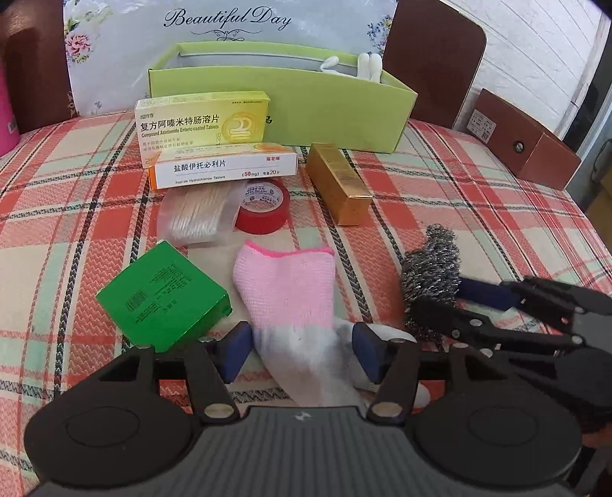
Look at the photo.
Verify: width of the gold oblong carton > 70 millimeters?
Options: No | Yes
No
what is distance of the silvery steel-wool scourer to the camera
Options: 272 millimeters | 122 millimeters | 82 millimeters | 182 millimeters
182 millimeters
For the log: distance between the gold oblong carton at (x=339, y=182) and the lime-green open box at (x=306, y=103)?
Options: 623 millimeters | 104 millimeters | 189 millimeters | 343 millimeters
104 millimeters
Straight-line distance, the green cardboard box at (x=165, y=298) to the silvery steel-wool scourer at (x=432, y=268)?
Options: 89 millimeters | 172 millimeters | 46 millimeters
172 millimeters
